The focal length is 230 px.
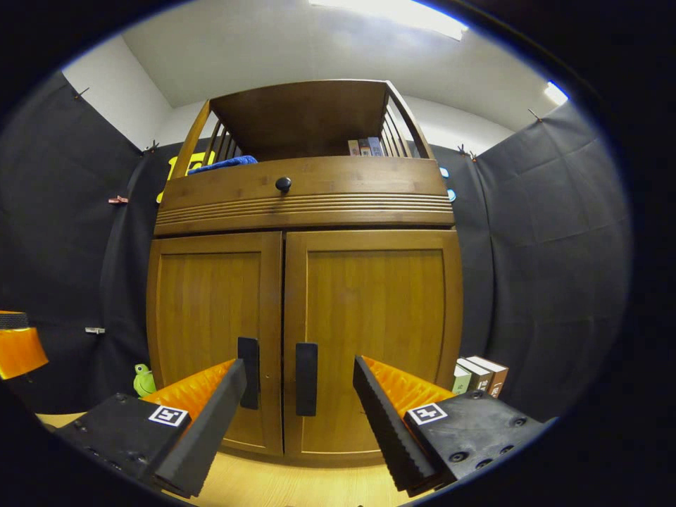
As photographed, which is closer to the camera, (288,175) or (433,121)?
(288,175)

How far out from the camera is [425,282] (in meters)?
0.325

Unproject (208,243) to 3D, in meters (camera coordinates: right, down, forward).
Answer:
(-0.216, -0.021, 0.334)

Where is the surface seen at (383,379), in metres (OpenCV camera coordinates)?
(0.030, 0.082, 0.111)

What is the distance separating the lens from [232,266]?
0.331 metres

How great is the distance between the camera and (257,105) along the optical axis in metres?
0.574

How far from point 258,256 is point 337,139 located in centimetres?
71.0

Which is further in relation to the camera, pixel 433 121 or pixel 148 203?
pixel 433 121

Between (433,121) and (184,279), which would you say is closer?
(184,279)

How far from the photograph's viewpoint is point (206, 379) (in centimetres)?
9.5

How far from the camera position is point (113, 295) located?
59.4cm

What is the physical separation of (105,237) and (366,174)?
1083 millimetres

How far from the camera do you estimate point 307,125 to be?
707 millimetres

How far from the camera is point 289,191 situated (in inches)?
14.12

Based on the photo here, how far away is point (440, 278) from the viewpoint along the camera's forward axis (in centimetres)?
32.6

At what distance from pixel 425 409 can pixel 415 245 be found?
0.291 m

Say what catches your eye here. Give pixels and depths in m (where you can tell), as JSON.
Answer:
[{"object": "blue cloth", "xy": [224, 163]}, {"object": "small green toy", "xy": [143, 380], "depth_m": 0.326}, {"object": "cabinet", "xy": [303, 282], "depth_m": 0.326}, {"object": "round knob", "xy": [283, 184], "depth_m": 0.341}]

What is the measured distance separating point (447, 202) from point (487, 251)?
81.9 centimetres
